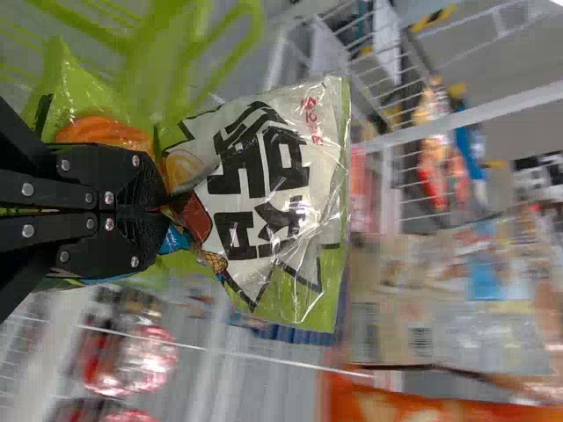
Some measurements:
the spot at x=490, y=336 vs the spot at x=506, y=150 farther	spot at x=506, y=150
the spot at x=482, y=56 / the spot at x=458, y=69 distance (meters)	0.1
the spot at x=529, y=387 z-depth (meters)	0.3
the spot at x=528, y=385 vs the spot at x=543, y=39 nearer	spot at x=528, y=385
